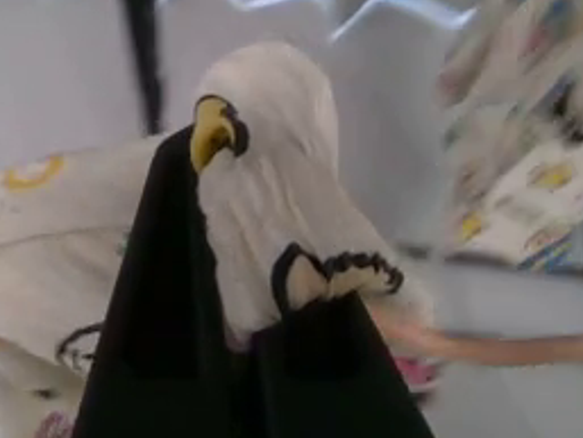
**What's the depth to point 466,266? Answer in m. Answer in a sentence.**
The estimated depth of point 466,266 from the camera is 1.30 metres.

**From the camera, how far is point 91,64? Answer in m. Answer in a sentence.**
The camera depth at point 91,64 is 1.40 metres.

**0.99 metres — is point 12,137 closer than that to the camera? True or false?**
False.

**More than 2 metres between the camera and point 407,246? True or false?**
False.

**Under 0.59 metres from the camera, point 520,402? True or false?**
False.

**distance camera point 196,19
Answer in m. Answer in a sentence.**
Along the camera's viewing axis, point 196,19 is 1.47 metres out.

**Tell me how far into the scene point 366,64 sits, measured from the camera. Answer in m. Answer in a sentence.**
The camera's distance to point 366,64 comes out to 1.46 metres.

